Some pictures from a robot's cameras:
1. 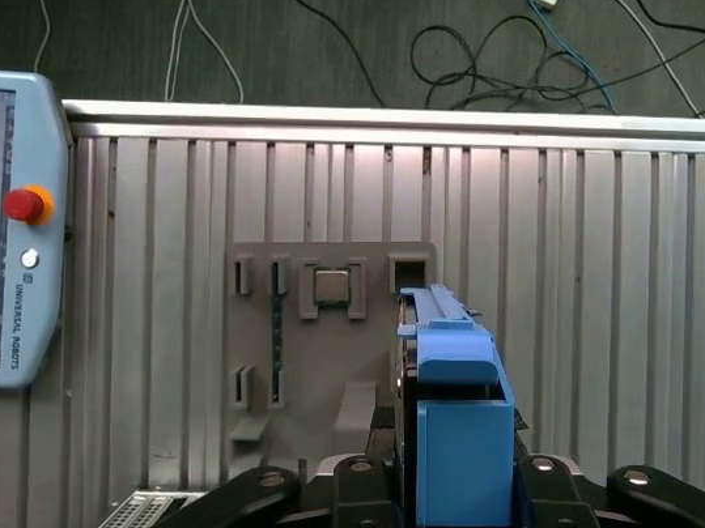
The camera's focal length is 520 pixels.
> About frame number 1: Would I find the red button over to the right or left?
Left.
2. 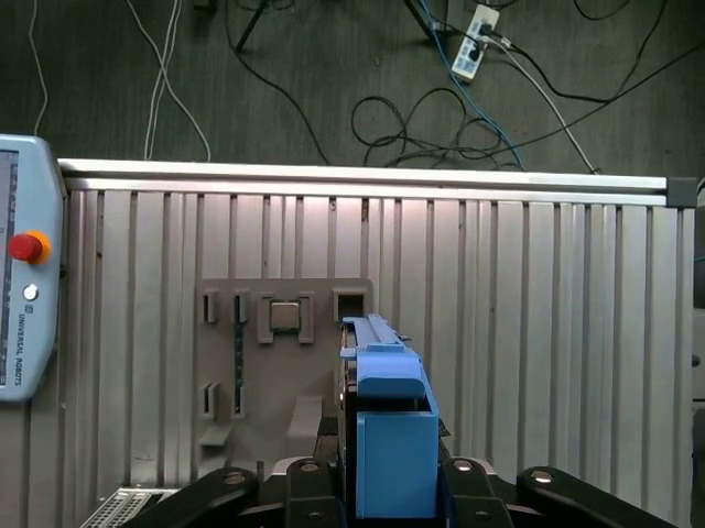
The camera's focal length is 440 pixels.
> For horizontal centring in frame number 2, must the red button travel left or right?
Right.
